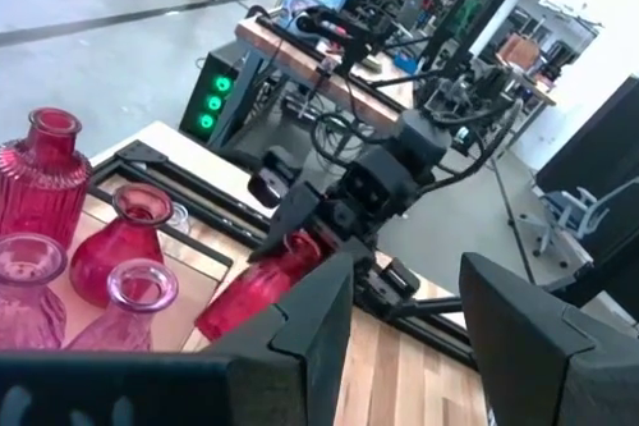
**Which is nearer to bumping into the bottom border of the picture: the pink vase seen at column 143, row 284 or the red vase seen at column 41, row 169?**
The pink vase.

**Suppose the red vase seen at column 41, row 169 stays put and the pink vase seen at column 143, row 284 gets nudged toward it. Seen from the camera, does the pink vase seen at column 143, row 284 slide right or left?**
Left.

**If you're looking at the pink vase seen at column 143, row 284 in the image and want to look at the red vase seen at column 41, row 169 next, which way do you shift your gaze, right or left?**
Left.

